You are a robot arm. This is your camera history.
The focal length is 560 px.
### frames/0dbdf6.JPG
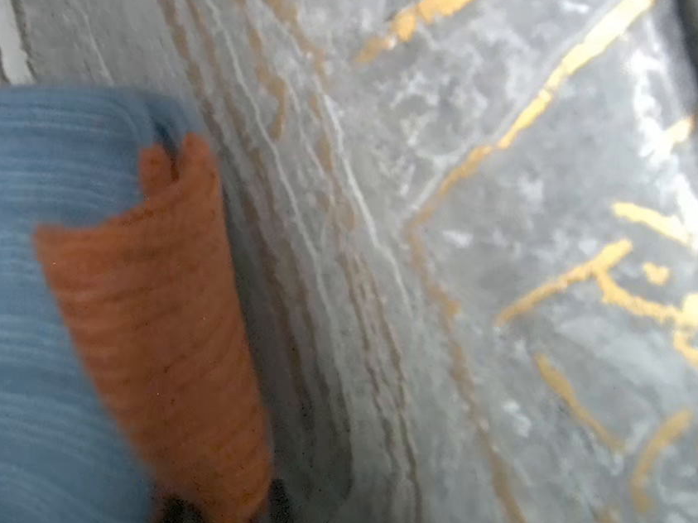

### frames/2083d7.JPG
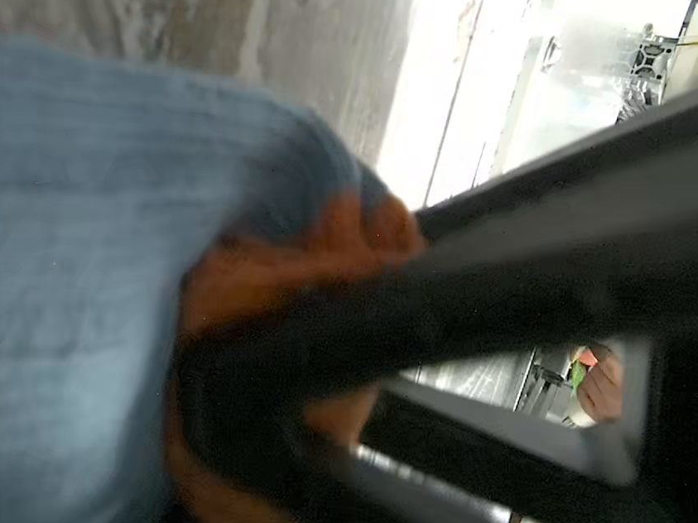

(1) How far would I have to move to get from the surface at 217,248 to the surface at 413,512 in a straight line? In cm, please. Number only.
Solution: 4
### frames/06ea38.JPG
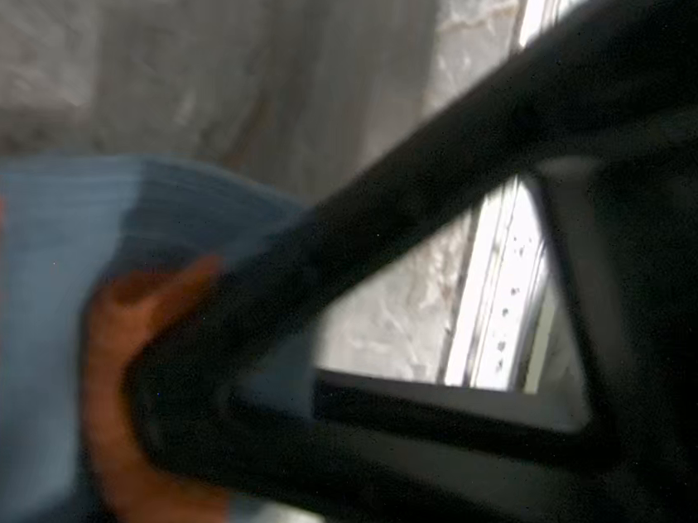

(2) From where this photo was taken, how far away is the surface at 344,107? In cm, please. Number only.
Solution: 12
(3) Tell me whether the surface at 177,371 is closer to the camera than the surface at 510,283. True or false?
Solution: True
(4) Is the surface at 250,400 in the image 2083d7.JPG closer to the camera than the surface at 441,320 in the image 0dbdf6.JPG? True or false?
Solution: True
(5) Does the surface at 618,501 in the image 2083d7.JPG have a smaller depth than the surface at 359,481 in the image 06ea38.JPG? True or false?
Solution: False
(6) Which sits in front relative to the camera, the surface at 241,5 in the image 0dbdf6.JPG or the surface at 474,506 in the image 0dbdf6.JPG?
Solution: surface at 241,5 in the image 0dbdf6.JPG
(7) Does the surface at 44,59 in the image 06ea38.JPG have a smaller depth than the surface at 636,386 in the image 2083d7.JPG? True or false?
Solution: True
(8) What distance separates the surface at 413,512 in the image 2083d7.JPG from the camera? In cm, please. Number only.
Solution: 7
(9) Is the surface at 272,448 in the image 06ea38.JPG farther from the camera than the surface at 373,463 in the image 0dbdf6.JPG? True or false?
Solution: False
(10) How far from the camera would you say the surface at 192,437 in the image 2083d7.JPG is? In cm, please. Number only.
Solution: 8
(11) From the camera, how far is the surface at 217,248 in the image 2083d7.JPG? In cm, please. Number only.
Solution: 7
